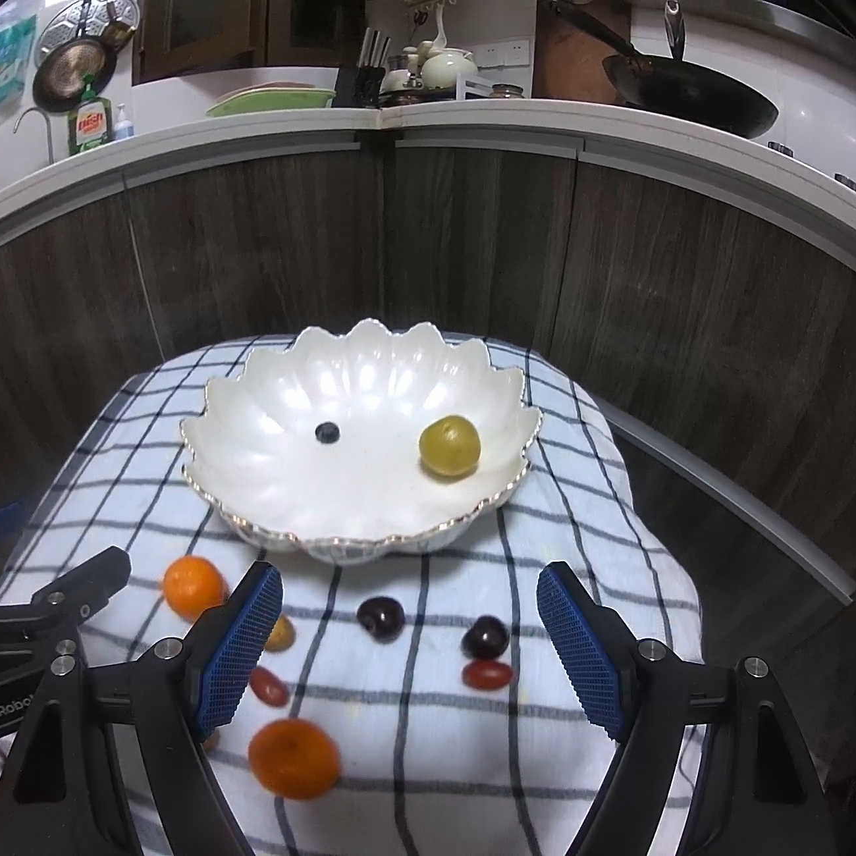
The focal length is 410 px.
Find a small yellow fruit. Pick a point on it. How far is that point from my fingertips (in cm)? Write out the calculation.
Where the fingertips would meet: at (412, 564), depth ≈ 12.9 cm
Small yellow fruit: at (449, 447), depth ≈ 30.4 cm
Ahead = object depth − fingertip depth = 30.4 − 12.9 = 17.5 cm
Right of the fingertips ≈ 2.9 cm
Down from the fingertips ≈ -4.0 cm
Distance = √(ahead² + right² + down²) = √(17.5² + 2.9² + (-4.0)²) = 18.2 cm
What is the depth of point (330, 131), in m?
0.500
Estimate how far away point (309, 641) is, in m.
0.228
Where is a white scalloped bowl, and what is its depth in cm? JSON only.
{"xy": [350, 500], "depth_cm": 31.0}
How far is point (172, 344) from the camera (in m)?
0.542
